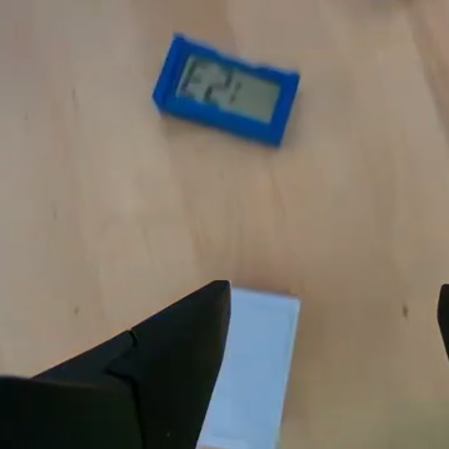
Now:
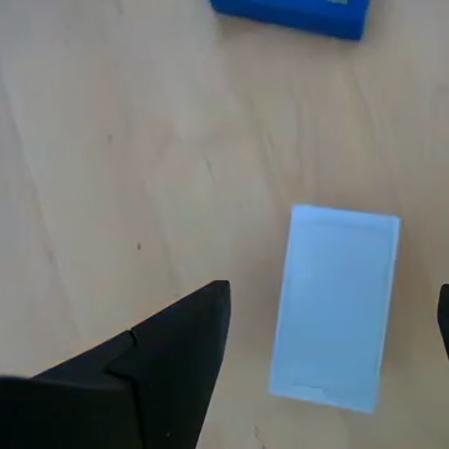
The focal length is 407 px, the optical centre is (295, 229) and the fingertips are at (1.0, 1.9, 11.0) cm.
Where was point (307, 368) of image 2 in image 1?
[221, 422]
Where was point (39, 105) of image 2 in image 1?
out of view
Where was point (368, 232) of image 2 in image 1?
[275, 312]
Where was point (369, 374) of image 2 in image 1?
[271, 428]
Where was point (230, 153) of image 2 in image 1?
[165, 231]
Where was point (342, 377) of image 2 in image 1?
[249, 430]
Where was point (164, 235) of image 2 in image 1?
[100, 301]
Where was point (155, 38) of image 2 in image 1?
[107, 132]
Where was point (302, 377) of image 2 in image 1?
[217, 430]
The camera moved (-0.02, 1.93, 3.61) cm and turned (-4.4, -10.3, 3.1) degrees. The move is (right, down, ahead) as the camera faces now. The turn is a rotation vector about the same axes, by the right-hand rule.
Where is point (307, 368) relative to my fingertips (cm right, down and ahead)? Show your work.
Match in image 1: (221, 422)
Lens distortion: small, but the point shifts too little to triangulate reliably
Depth by eye ≈ 13.0 cm
Right of the camera = (x − centre x) × depth ÷ focal length = (307 − 295) × 13.0 ÷ 407 = 0.4 cm
Down from the camera = (y − centre y) × depth ÷ focal length = (368 − 229) × 13.0 ÷ 407 = 4.4 cm
From the fingertips = (right, down, depth) − fingertips = (0.4, 4.4, 13.0) − (1.0, 1.9, 11.0) = (-0.6, 2.5, 2.0) cm
If I closed now, would that point be between the fingertips? no
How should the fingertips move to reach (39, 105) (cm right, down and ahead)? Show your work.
Match in image 1: out of view, so can't triangulate
Depth by eye ≈ 17.1 cm
Right of the camera ≈ -10.9 cm
Down from the camera ≈ -5.3 cm
From the fingertips = (right, down, depth) − fingertips = (-10.9, -5.3, 17.1) − (1.0, 1.9, 11.0) = (-11.9, -7.2, 6.1) cm
If I closed now, would that point be between the fingertips? no
